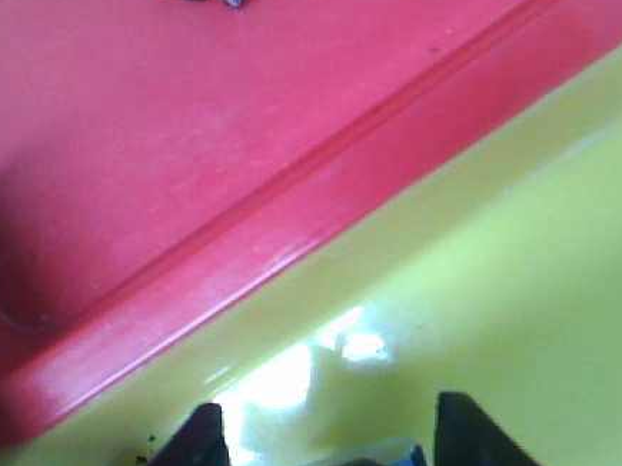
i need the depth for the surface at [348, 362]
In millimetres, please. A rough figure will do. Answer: I'd estimate 161 mm.
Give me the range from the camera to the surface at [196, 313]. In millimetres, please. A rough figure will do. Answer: The surface at [196, 313] sits about 139 mm away.
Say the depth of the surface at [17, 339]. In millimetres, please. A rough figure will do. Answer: It's roughly 167 mm from the lens.
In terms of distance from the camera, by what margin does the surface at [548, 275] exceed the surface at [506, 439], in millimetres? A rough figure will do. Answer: My estimate is 61 mm.
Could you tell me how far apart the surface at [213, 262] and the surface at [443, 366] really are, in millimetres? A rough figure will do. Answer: Looks like 59 mm.
